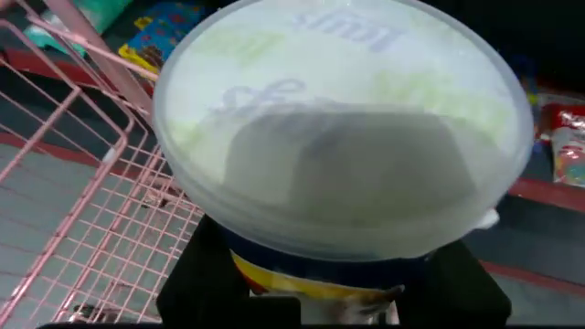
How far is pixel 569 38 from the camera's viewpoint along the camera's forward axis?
0.58 metres

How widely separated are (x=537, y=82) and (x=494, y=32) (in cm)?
14.5

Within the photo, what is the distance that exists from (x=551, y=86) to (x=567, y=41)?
87mm

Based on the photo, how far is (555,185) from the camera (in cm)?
53.1

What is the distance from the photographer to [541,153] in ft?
1.83

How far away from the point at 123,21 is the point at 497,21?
776 mm

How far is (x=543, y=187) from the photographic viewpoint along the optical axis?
533 millimetres

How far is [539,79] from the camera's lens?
63.4 cm

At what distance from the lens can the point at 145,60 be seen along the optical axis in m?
0.53

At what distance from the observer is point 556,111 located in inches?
22.24

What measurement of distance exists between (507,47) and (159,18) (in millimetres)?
730

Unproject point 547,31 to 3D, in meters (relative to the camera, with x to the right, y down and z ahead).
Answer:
(0.499, -0.273, 0.584)

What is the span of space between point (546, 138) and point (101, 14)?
3.004ft

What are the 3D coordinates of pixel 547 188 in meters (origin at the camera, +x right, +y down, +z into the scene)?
(0.458, 0.036, 0.533)

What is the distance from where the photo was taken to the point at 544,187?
1.748 ft

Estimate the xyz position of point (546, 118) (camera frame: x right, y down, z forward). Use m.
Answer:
(0.489, -0.099, 0.573)

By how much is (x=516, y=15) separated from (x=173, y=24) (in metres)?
0.67

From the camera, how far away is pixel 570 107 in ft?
1.86
